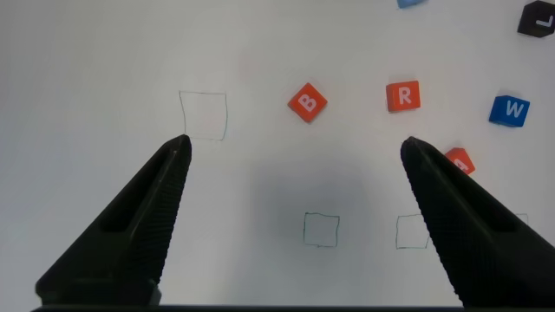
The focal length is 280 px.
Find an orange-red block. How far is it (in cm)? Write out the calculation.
Location: (453, 152)
Endpoints: (451, 150), (474, 169)
Size in the image = √((474 - 451)² + (169 - 150)²) = 30 px
Real size ≈ 3.3 cm
Distance = focal length × real size / size in the image = 280 × 3.3 / 30 = 30.8 cm
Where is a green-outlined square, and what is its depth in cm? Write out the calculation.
Location: (321, 230)
Endpoints: (303, 228), (338, 231)
Size in the image = √((338 - 303)² + (231 - 228)²) = 35 px
Real size ≈ 4.0 cm
Distance = focal length × real size / size in the image = 280 × 4.0 / 35 = 32.0 cm
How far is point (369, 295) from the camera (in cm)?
32.5
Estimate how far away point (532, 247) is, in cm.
7.1
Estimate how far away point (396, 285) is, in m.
0.33
